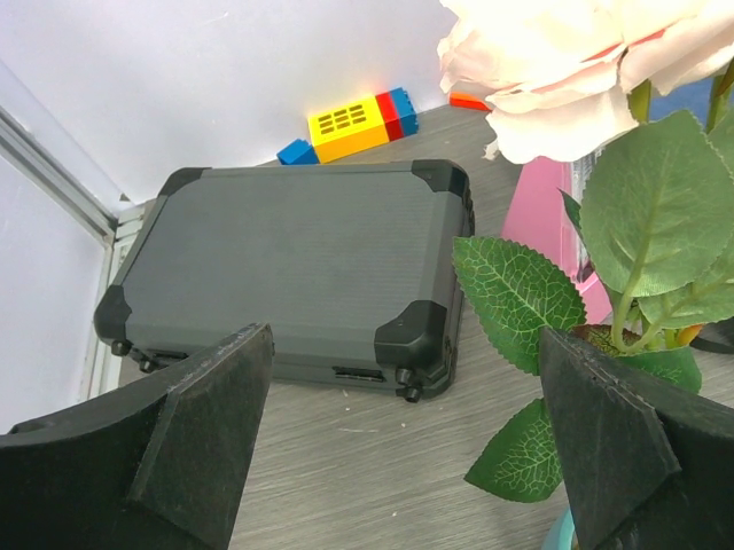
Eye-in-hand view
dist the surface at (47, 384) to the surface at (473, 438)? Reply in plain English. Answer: I get 47.6 cm.
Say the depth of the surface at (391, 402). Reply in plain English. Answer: Approximately 45.5 cm.
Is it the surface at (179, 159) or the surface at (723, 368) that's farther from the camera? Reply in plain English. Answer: The surface at (179, 159), it's more distant.
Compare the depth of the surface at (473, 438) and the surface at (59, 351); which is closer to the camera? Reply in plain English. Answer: The surface at (473, 438) is nearer.
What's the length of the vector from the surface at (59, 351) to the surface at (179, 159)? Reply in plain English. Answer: That's roughly 28.7 cm.
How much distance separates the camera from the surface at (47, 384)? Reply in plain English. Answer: 58.3 cm from the camera.
